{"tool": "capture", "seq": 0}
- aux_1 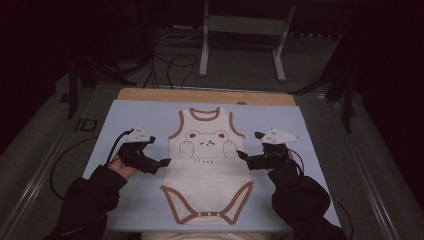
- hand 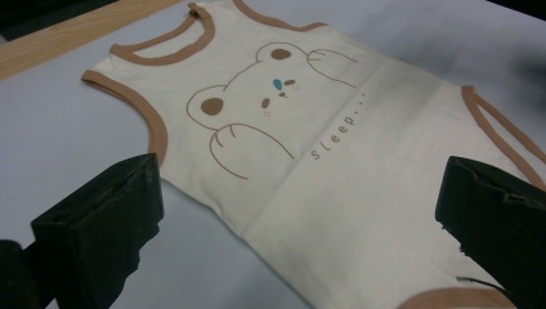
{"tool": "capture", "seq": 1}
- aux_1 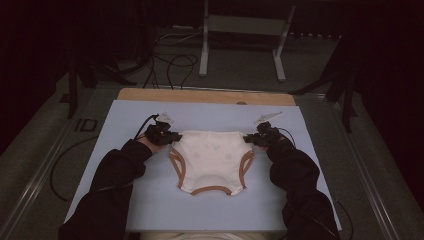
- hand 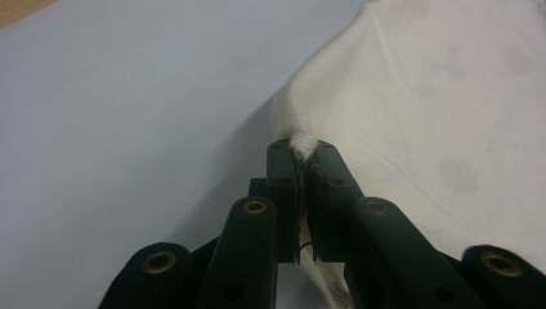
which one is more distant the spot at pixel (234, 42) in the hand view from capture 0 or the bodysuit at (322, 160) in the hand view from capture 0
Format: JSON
{"estimate": "spot at pixel (234, 42) in the hand view from capture 0"}

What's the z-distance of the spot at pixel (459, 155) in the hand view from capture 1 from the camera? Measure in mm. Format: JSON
{"estimate_mm": 154}

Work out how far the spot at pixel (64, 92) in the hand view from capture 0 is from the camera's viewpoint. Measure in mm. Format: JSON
{"estimate_mm": 264}

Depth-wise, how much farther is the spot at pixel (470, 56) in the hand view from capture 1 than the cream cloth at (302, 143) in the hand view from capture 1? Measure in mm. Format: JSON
{"estimate_mm": 79}

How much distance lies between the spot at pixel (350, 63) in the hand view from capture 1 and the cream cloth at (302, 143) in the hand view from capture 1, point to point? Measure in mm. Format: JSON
{"estimate_mm": 93}

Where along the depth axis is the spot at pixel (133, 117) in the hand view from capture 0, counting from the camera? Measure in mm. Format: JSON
{"estimate_mm": 253}

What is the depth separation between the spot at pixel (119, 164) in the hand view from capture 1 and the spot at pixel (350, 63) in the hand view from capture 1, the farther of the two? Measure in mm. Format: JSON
{"estimate_mm": 38}

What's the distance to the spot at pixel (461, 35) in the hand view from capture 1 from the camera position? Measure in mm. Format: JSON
{"estimate_mm": 200}

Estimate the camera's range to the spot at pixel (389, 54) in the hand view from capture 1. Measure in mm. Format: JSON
{"estimate_mm": 185}

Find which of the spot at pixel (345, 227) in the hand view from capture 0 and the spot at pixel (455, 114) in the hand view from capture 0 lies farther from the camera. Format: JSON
{"estimate": "spot at pixel (455, 114) in the hand view from capture 0"}

